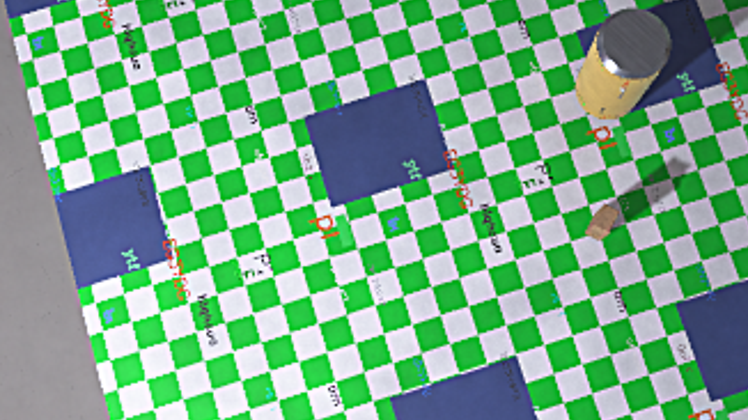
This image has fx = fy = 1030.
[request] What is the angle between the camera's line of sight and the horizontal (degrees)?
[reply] Approx. 81 degrees
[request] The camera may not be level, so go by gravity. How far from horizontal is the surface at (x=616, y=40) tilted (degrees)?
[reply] Approx. 2 degrees
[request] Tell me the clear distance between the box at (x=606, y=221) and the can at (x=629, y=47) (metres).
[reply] Approx. 0.078 m
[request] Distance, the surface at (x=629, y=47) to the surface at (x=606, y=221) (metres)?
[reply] Approx. 0.140 m
